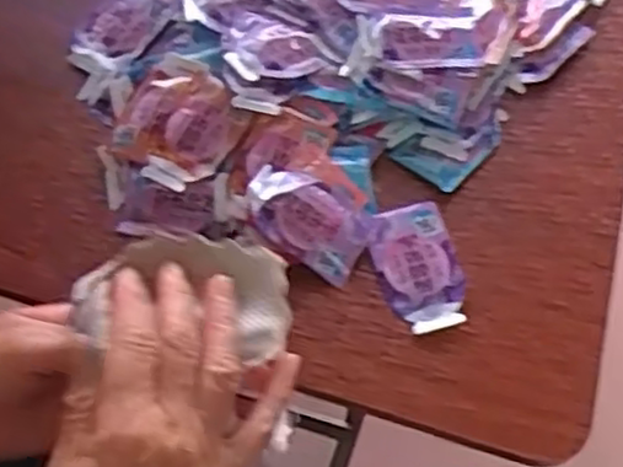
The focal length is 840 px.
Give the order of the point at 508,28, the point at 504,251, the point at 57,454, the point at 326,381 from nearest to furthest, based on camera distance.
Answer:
the point at 57,454
the point at 326,381
the point at 504,251
the point at 508,28

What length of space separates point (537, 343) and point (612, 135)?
0.533 feet

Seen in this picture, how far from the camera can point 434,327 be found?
0.481 metres

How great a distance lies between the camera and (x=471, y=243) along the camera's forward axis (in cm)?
51.4

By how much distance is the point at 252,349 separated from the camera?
0.388 metres

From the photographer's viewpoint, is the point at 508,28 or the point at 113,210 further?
the point at 508,28

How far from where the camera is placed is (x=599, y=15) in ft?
1.970

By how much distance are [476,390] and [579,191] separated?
0.154 meters

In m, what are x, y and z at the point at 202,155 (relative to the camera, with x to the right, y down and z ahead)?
(-0.067, -0.048, 0.510)

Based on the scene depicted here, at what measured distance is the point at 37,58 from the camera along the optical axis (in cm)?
56.3

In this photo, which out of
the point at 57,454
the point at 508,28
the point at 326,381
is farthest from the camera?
the point at 508,28

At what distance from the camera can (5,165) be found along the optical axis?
52.4 cm

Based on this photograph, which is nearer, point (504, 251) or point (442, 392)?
point (442, 392)

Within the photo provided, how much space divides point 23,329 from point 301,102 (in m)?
0.232

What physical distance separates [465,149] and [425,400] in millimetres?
166

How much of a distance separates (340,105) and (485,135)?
0.097 m

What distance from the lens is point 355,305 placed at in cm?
48.8

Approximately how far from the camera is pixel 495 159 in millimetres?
543

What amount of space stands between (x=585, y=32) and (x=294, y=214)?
259mm

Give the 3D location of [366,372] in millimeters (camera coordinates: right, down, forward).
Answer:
(31, 78, 469)

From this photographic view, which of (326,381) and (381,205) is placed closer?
(326,381)

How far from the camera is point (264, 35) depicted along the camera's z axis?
0.540 metres

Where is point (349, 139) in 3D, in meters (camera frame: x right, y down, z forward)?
(0.024, -0.060, 0.533)
